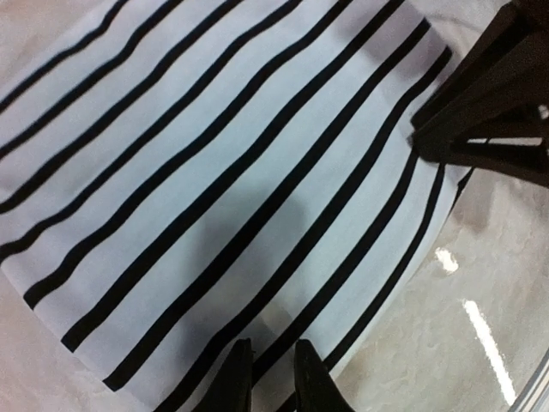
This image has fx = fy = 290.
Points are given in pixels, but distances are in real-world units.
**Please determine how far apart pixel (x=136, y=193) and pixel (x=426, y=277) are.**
about 153 millimetres

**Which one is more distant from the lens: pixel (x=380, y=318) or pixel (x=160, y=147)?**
pixel (x=380, y=318)

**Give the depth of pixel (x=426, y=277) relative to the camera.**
about 145 millimetres

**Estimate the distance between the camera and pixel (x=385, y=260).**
about 129 millimetres

